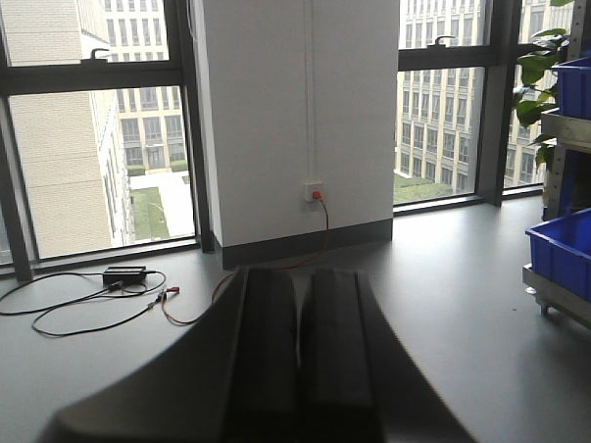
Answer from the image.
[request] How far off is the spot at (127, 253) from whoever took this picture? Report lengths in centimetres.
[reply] 234
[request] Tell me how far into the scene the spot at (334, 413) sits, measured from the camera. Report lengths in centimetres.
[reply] 7
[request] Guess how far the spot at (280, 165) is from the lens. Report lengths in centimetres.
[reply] 214
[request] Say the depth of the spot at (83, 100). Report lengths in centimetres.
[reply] 212
